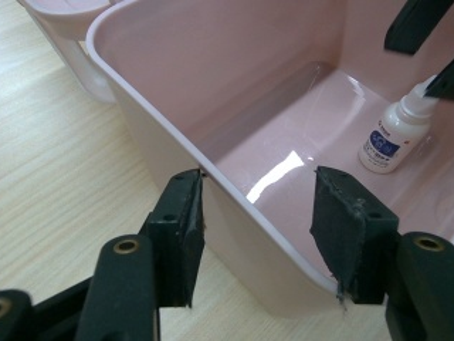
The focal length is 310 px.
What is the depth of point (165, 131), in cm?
10.1
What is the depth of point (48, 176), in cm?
23.7
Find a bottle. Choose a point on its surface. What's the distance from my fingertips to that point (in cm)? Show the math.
Where the fingertips would meet: pixel (261, 191), depth: about 11.4 cm
Bottle: pixel (402, 130), depth: about 20.6 cm
Forward = object depth - fingertip depth = 20.6 - 11.4 = 9.2 cm
Right of the fingertips: about 10.3 cm
Down from the fingertips: about -3.5 cm
Straight-line distance = sqrt(forward^2 + right^2 + down^2) = sqrt(9.2^2 + 10.3^2 + (-3.5)^2) = 14.2 cm
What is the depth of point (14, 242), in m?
0.212
